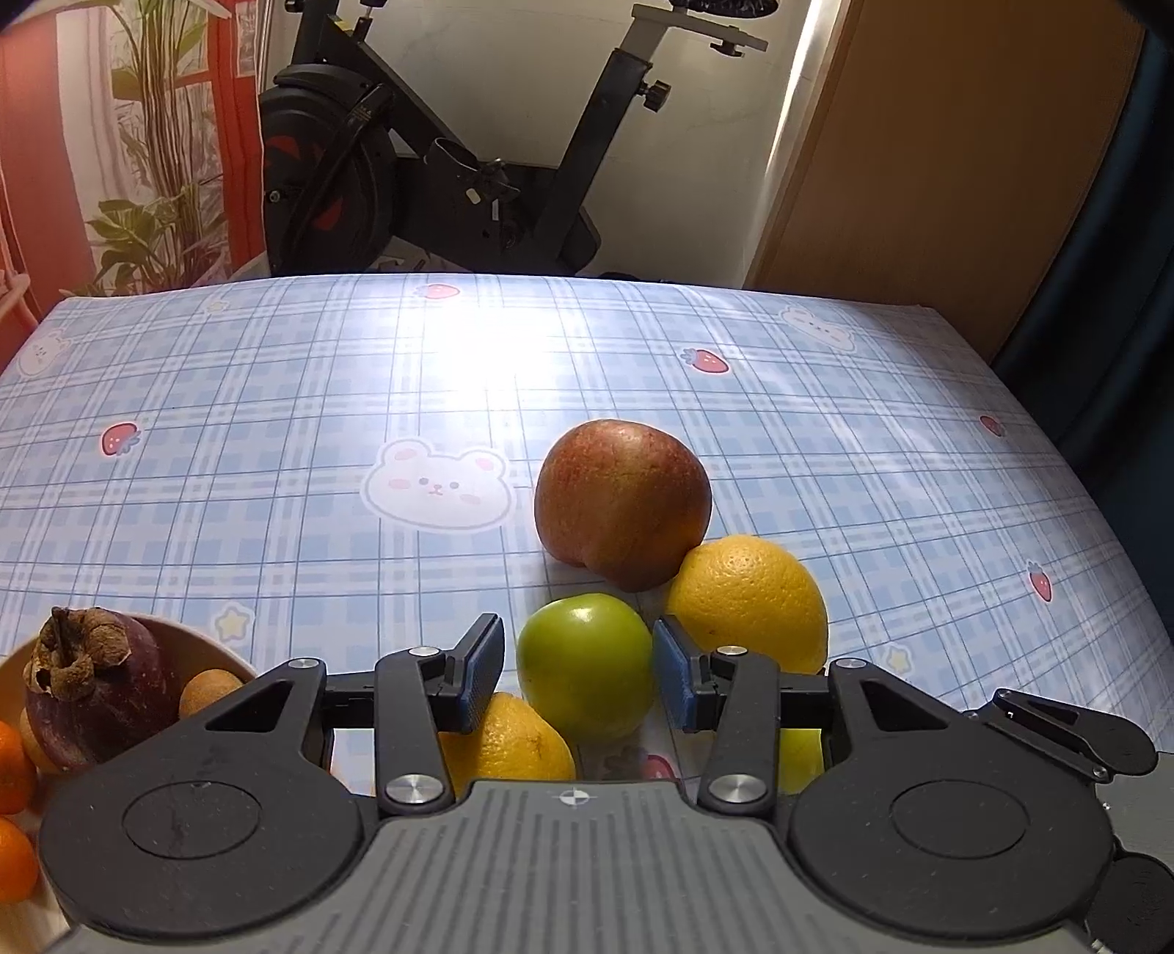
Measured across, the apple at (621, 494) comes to 6.2 centimetres.
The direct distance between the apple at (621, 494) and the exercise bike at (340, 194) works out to 106.0 centimetres.
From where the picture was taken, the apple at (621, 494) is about 18.0 centimetres away.
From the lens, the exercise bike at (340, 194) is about 89.9 centimetres away.
